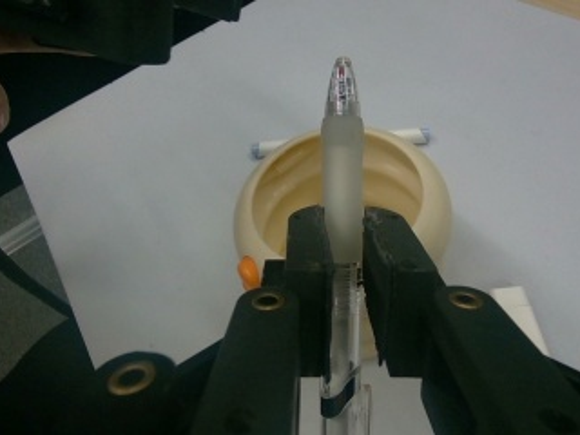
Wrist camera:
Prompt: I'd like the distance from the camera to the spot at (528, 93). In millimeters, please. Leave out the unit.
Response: 311

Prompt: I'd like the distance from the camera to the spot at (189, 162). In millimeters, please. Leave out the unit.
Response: 353

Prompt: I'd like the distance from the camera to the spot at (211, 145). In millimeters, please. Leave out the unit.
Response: 359

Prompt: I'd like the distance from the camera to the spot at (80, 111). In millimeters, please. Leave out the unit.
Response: 434

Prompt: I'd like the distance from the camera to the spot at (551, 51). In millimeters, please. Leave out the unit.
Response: 331

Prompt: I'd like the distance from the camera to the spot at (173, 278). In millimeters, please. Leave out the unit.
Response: 288

